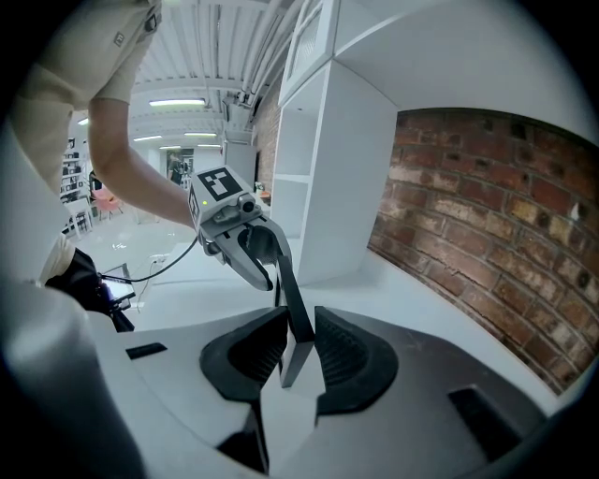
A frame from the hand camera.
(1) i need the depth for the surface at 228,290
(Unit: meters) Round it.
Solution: 0.3 m
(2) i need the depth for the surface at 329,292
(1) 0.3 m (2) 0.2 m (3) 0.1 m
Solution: 1
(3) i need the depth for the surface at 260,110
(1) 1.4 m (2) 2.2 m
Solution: 2
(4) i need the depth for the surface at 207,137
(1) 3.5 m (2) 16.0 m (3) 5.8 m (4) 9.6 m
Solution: 1
